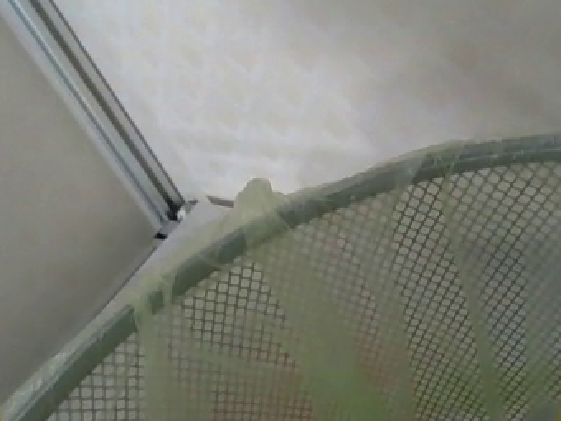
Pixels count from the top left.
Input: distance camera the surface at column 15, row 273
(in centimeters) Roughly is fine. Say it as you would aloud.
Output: Sixty-nine centimetres
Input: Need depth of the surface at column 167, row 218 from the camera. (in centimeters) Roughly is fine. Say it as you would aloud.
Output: Eighty centimetres
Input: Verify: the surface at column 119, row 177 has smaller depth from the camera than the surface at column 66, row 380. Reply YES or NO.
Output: NO
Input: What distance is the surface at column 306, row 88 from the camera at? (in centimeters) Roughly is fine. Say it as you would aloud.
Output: Fifty centimetres
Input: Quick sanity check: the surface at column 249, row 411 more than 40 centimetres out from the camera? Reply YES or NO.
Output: NO
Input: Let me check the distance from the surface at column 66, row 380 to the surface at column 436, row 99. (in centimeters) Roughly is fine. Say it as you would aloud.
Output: Thirty-two centimetres
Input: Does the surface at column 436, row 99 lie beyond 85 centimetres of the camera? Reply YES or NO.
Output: NO
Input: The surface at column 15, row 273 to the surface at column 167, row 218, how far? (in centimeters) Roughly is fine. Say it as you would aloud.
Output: Nineteen centimetres
